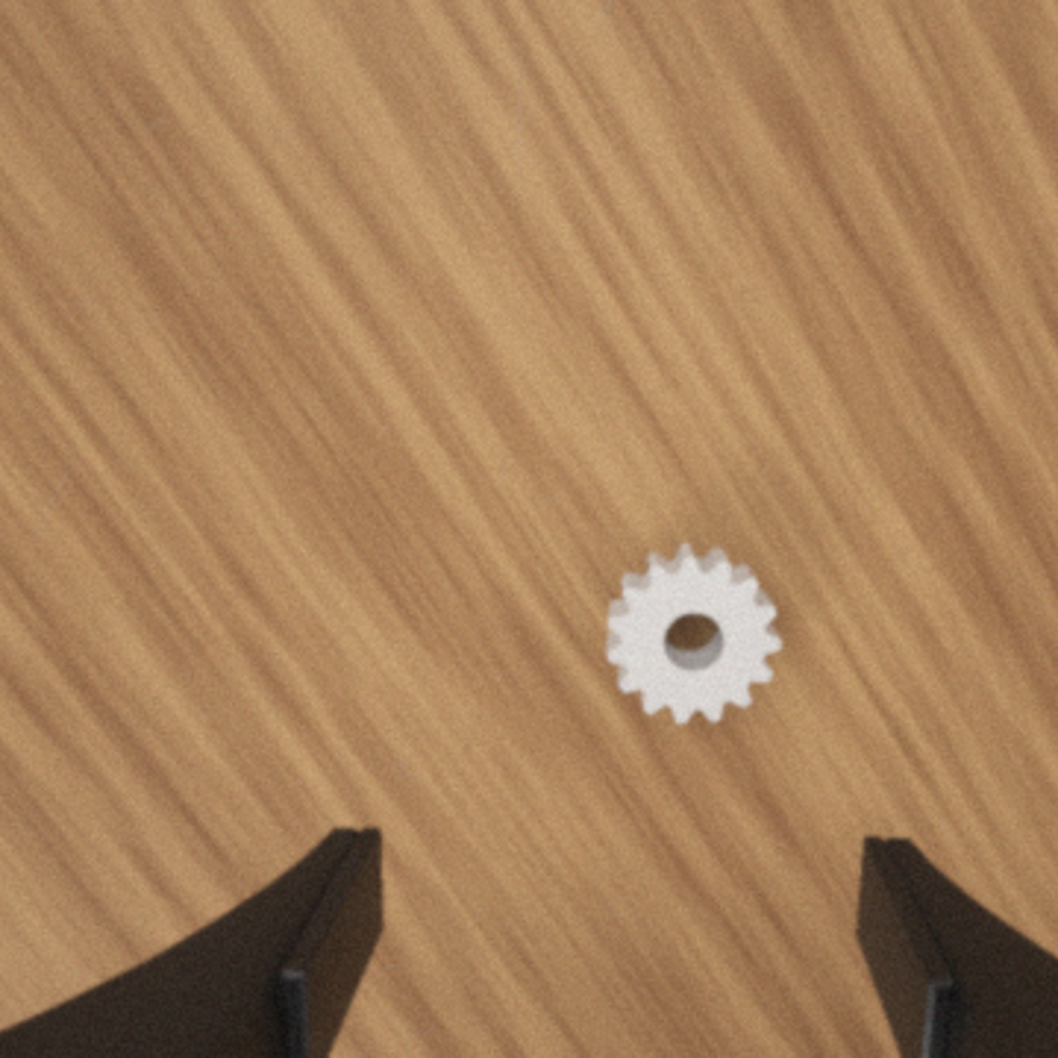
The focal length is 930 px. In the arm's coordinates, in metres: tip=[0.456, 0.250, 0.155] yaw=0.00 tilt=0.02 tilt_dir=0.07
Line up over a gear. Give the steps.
Gear: at (709, 662)
Going straight down, the gripper lands at: (619, 685)
Offset right in the image: about 0.018 m
Offset up in the image: about 0.004 m
Image right, in the arm's axes = (cos(yaw), sin(yaw)) = (cos(0.00), sin(0.00)) = (1.000, 0.000)
Image up, in the arm's axes = (-sin(yaw), cos(yaw)) = (0.000, 1.000)
Move = offset right * image right + offset up * image up = 0.018 * (1.000, 0.000) + 0.004 * (0.000, 1.000) = (0.018, 0.004) m
New position = tip + move = (0.456, 0.250) + (0.018, 0.004) = (0.474, 0.254) m
Distance to move = sqrt(0.018^2 + 0.004^2) = 0.018 m
Lined up already (within 0.02 m)? 0.018 < 0.02, so yes
